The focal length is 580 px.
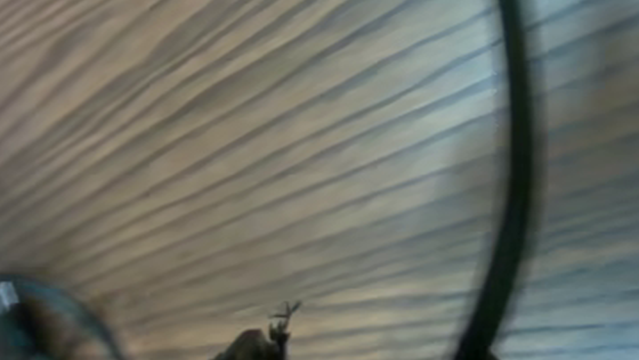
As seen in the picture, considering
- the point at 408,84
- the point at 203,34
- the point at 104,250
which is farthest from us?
the point at 104,250

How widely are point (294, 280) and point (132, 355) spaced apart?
0.303 feet

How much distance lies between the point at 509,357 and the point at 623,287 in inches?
1.59

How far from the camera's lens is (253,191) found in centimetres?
20.0

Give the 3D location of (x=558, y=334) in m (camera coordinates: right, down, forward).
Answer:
(0.069, 0.044, 0.162)

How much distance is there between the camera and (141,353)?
0.811 ft

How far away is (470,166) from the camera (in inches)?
6.37

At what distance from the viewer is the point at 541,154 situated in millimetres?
151

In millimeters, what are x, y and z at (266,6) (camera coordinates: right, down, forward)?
(-16, -54, 180)

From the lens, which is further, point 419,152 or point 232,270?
point 232,270

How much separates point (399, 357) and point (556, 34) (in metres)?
0.111

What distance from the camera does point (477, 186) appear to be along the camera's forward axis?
162 millimetres

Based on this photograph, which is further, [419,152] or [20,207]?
[20,207]

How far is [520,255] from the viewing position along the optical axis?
16.2cm

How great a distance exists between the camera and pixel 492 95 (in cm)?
15.4

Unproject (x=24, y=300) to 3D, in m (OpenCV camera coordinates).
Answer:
(-0.132, 0.054, 0.276)

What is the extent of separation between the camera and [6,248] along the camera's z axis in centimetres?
27.2

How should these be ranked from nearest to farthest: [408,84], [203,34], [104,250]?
[408,84] → [203,34] → [104,250]

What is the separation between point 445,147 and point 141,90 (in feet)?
0.373

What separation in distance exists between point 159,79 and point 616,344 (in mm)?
169

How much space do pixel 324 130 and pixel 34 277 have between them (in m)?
0.164

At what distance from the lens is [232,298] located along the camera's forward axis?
0.216m

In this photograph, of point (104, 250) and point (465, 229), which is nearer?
point (465, 229)
